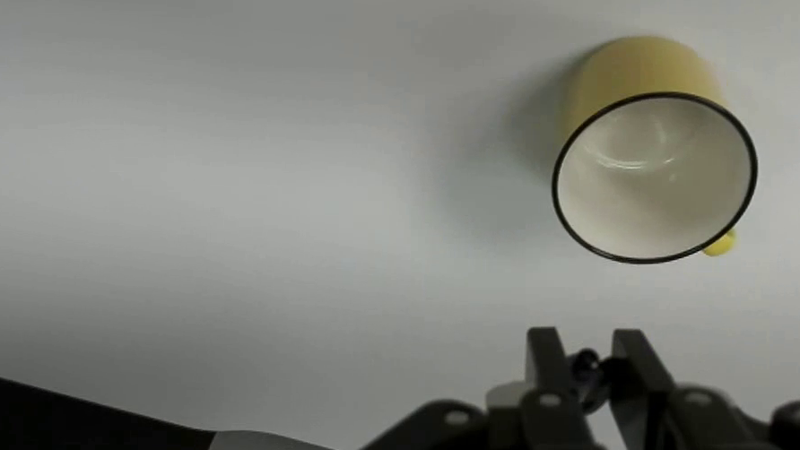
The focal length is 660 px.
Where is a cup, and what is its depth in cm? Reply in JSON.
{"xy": [653, 176], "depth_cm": 34.8}
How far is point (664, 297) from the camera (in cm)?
48.1
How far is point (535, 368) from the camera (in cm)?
15.1
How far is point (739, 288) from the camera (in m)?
0.468
